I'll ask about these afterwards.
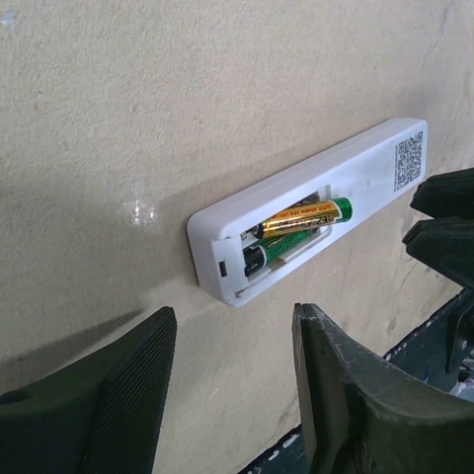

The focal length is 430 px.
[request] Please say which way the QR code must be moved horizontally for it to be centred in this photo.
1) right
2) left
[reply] 2) left
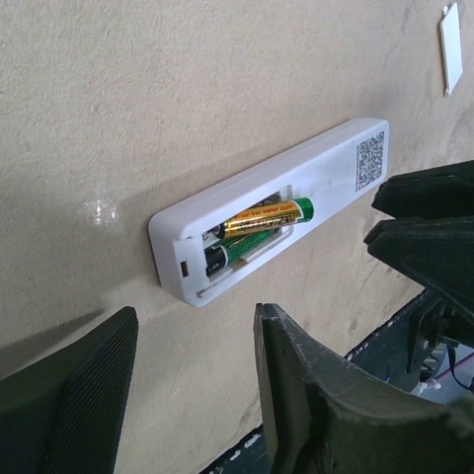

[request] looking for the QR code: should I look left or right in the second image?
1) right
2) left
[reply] 1) right
